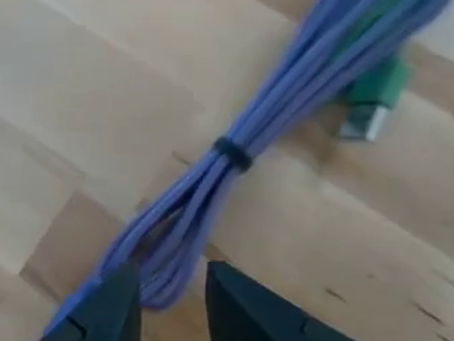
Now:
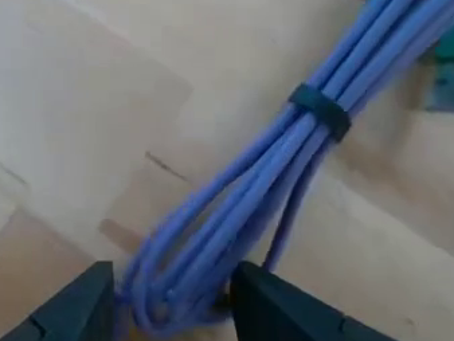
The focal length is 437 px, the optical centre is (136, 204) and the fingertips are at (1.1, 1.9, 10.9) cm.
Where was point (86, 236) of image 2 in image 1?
[126, 212]
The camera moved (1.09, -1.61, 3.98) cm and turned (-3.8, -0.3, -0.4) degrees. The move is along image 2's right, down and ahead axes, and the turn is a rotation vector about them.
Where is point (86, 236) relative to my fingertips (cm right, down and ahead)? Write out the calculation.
Match in image 1: (126, 212)
Lens distortion: small
Corrected for the turn = (126, 212) rotated by (3.8, 0.3, 0.4) degrees = (128, 183)
Disparity in y = 183 - 236 = -53 px
Pixels from centre = 183 - 204 = -21 px
Depth = (focal length * move down - pixels from centre * move ahead) / disparity = (437 * (-1.61) - (-21) * 3.98) / (-53) = (-703.57 - (-83.58)) / (-53) = -619.99 / (-53) = 11.7 cm
Right of the camera = (x - centre x) * depth / focal length = (86 - 136) * 11.7 / 437 = -1.3 cm
Down from the camera = (y - centre y) * depth / focal length = (236 - 204) * 11.7 / 437 = 0.9 cm
Offset = (right, down, depth) - fingertips = (-1.3, 0.9, 11.7) - (1.1, 1.9, 10.9) = (-2.4, -1.0, 0.8) cm
Between the fingers? maybe
